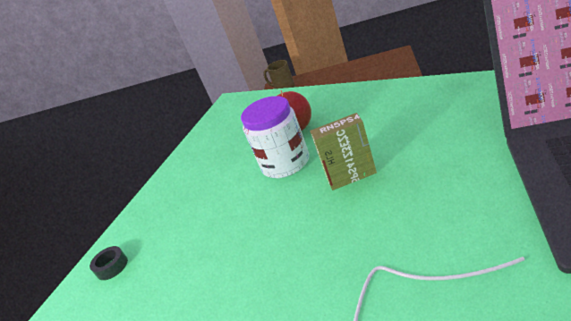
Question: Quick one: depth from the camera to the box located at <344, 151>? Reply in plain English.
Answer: Along the camera's viewing axis, the box located at <344, 151> is 67.2 centimetres out.

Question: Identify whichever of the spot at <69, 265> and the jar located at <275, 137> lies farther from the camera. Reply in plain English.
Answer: Of the spot at <69, 265> and the jar located at <275, 137>, the one farther from the camera is the spot at <69, 265>.

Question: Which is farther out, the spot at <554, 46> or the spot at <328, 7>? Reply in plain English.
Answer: Measured from the camera, the farther of the spot at <554, 46> and the spot at <328, 7> is the spot at <328, 7>.

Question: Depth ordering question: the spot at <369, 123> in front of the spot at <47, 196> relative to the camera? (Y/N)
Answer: Y.

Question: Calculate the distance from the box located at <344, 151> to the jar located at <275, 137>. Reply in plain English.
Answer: The distance from the box located at <344, 151> to the jar located at <275, 137> is 10.9 centimetres.

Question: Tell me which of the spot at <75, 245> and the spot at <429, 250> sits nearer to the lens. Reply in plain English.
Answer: For the spot at <75, 245> versus the spot at <429, 250>, closer to the camera is the spot at <429, 250>.

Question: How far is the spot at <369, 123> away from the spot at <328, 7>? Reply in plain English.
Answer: The Euclidean distance from the spot at <369, 123> to the spot at <328, 7> measures 135.3 centimetres.

